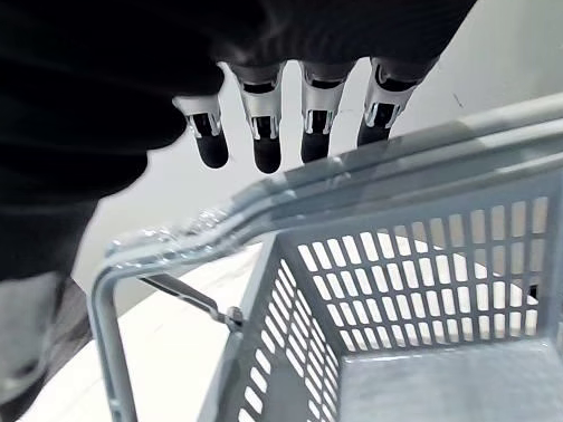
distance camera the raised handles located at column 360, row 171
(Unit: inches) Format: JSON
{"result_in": 4.5}
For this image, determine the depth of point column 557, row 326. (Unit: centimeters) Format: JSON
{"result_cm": 32.6}
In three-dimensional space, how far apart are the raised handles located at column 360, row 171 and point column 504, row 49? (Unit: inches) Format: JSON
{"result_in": 20.5}
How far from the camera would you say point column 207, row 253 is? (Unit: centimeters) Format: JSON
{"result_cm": 12.7}
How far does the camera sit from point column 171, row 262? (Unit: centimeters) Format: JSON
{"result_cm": 13.5}
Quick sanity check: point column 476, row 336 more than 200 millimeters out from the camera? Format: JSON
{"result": true}
